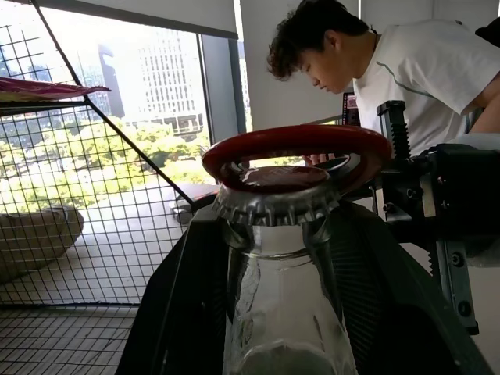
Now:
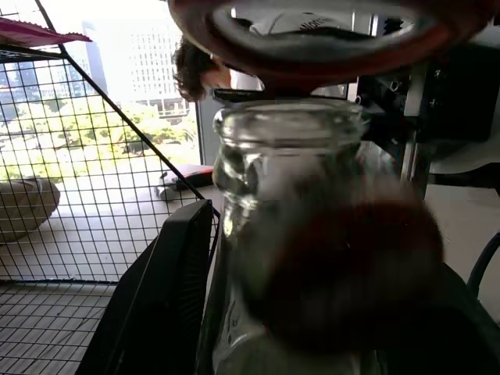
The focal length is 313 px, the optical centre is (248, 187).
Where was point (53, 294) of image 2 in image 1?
[81, 317]
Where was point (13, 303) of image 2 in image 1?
[46, 326]
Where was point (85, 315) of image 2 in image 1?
[111, 336]
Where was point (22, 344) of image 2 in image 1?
[55, 364]
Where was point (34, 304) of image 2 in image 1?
[65, 326]
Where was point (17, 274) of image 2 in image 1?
[48, 299]
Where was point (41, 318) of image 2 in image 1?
[71, 339]
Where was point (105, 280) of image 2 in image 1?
[127, 302]
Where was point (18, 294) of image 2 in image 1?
[50, 317]
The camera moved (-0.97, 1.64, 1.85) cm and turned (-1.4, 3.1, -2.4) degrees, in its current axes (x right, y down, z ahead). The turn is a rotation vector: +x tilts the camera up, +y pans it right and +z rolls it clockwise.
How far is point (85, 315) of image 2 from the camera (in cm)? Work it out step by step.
Match in image 1: (111, 336)
Lens distortion: small
Without the rotation = (111, 336) rotated by (1.4, -3.1, 2.4) degrees = (86, 324)
Parallax in y = 324 - 315 = 9 px, too small to triangulate
Depth by eye ≈ 24.6 cm
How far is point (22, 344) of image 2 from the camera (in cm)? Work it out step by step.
Match in image 1: (55, 364)
Lens distortion: small
Without the rotation = (55, 364) rotated by (1.4, -3.1, 2.4) degrees = (26, 352)
Parallax in y = 352 - 344 = 8 px, too small to triangulate
Depth by eye ≈ 21.9 cm
